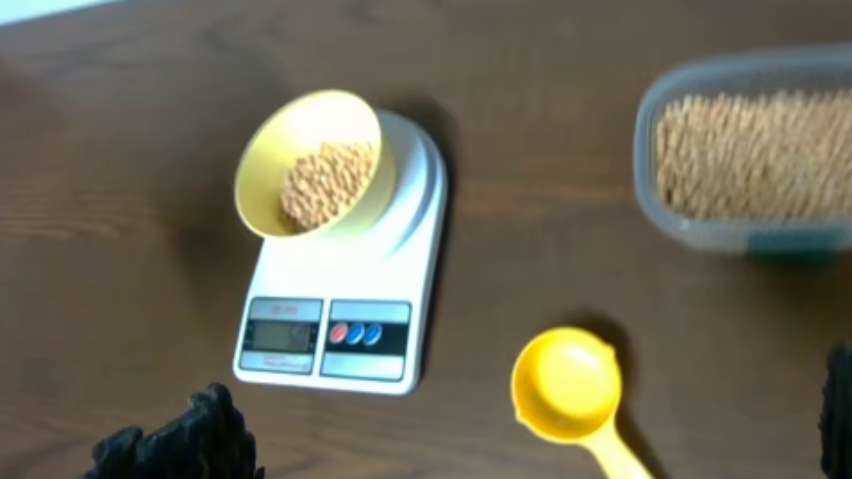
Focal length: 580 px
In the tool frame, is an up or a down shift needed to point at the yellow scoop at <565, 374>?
down

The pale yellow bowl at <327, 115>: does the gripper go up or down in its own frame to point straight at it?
down

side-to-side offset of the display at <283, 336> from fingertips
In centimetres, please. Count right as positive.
-17.4

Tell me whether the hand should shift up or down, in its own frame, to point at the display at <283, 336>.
down

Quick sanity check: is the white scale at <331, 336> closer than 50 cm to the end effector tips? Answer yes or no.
yes

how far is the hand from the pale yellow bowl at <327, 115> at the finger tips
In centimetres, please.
38.5

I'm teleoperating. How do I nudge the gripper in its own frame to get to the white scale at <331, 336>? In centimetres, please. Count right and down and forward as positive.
-13.4, 18.0, 27.1

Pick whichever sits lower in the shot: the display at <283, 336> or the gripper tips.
the gripper tips

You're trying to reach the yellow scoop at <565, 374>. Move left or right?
right

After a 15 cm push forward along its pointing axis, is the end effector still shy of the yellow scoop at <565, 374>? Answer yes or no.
yes

